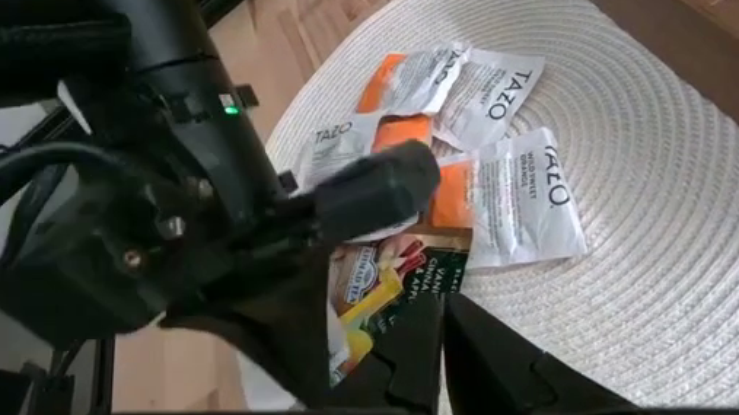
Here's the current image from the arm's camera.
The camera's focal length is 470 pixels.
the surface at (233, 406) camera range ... 27.1cm
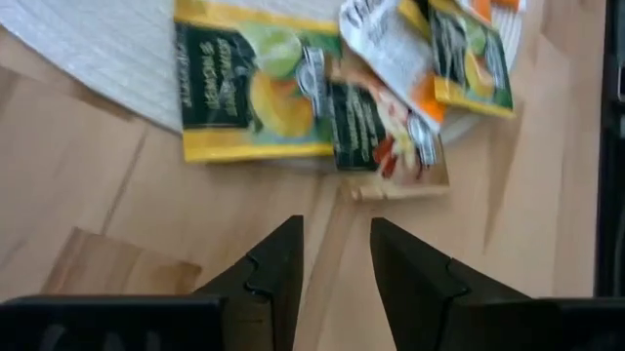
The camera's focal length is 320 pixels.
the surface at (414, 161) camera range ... 16.2cm
